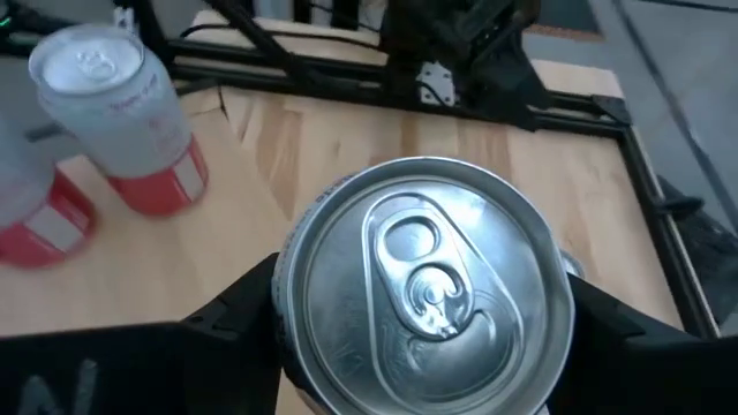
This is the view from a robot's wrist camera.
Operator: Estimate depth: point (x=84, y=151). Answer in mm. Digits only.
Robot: 210
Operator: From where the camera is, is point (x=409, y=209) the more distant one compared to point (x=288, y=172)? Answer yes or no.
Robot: no
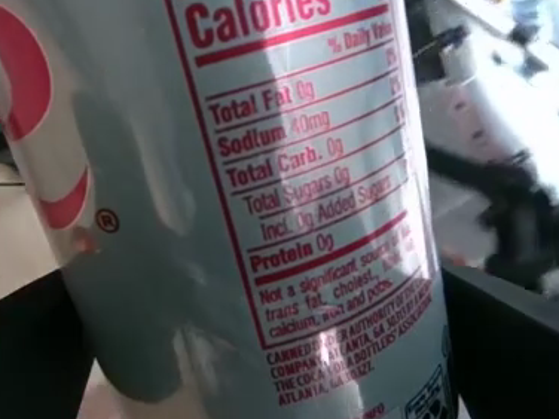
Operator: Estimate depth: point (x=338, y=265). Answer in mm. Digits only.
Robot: 72
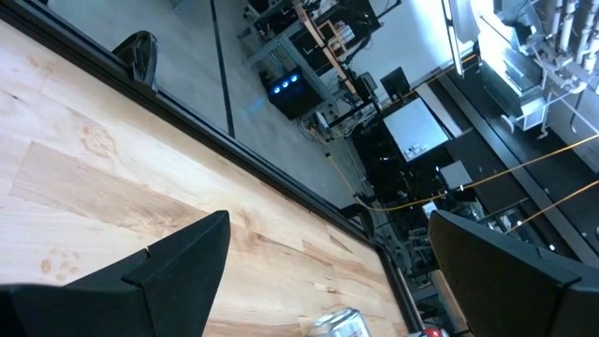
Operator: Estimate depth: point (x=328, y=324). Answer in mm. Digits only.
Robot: 335
